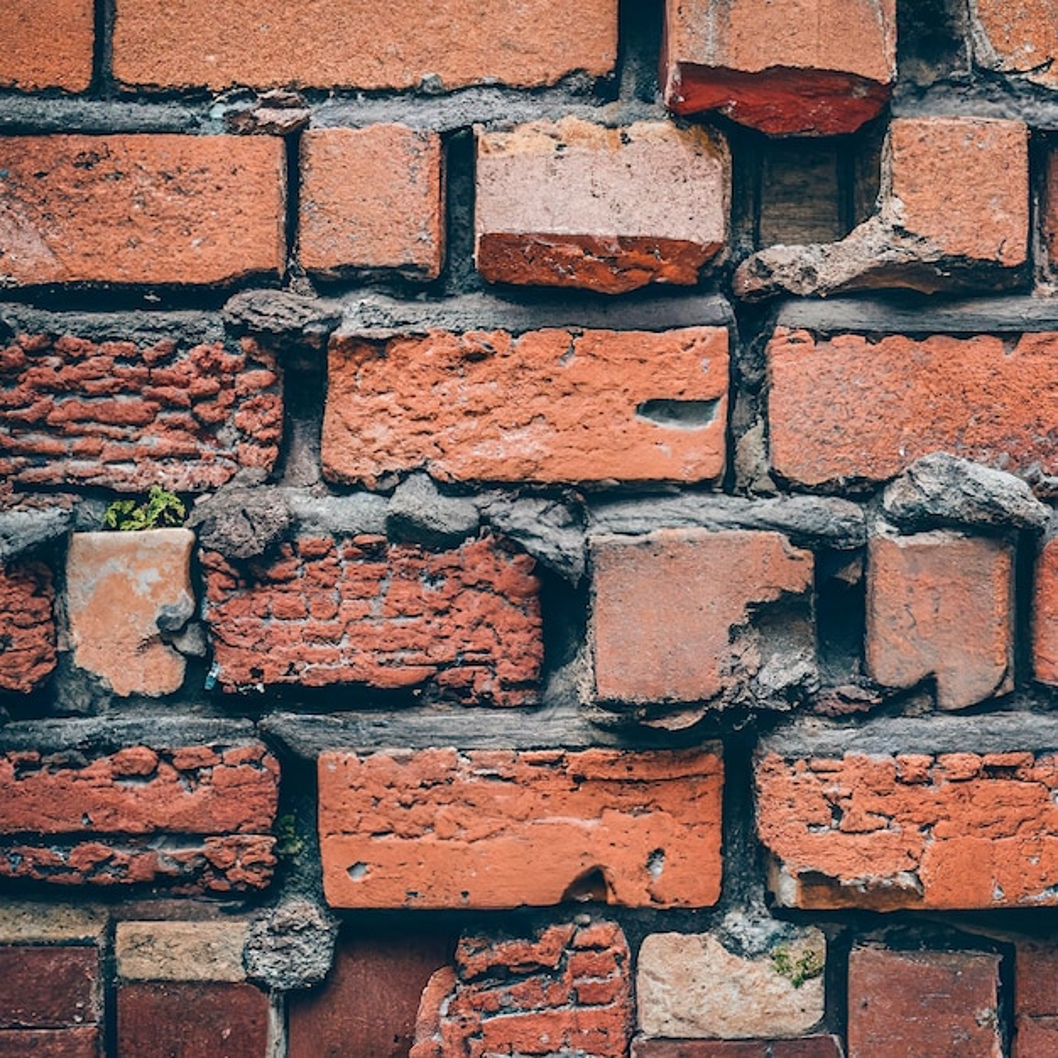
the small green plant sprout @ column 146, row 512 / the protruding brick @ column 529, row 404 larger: the protruding brick
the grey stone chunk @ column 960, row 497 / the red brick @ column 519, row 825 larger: the red brick
